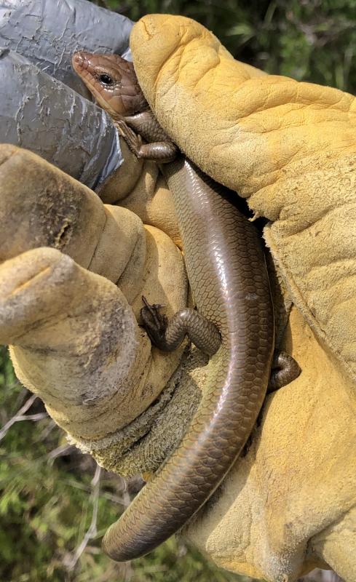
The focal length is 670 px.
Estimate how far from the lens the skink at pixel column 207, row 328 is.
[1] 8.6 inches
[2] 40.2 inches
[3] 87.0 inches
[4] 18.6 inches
1

